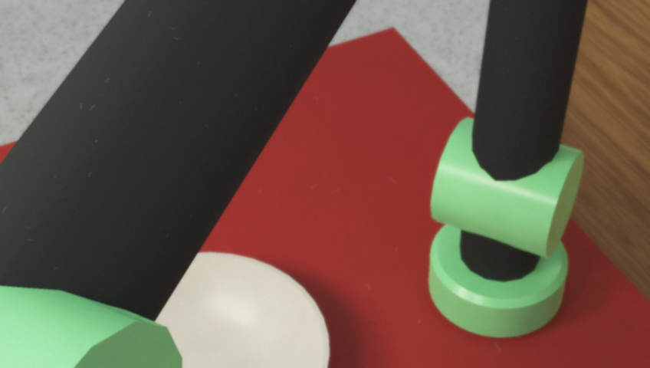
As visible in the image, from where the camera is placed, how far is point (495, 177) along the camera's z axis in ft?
2.019

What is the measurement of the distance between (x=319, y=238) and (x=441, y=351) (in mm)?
124

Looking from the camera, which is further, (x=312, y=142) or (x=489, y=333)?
(x=312, y=142)

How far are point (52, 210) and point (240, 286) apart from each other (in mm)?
458

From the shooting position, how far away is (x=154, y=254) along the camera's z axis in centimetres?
24.0

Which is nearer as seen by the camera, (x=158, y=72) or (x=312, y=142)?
(x=158, y=72)

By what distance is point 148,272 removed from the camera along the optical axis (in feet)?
0.786

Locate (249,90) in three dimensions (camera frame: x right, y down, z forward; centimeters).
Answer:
(-1.8, -2.2, 25.9)

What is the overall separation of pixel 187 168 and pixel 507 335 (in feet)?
1.512

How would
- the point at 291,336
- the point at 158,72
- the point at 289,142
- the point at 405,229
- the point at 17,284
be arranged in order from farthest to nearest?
the point at 289,142, the point at 405,229, the point at 291,336, the point at 158,72, the point at 17,284

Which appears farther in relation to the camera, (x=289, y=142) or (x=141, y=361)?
(x=289, y=142)

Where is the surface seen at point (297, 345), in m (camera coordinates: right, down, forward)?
(-0.016, 0.097, 0.655)

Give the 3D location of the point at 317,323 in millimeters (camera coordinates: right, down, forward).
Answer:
(-4, 82, 644)

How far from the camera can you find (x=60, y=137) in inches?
9.47

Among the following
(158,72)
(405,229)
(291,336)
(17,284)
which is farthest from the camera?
(405,229)

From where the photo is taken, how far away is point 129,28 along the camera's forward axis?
10.09 inches

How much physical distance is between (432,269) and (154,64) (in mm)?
455

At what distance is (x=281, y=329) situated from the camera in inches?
26.30

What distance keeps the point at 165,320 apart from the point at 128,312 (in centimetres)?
45.7

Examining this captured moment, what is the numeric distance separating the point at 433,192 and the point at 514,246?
0.191 ft

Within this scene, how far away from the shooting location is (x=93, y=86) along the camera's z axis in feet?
0.812

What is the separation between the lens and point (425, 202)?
769 millimetres

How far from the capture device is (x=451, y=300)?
672 millimetres
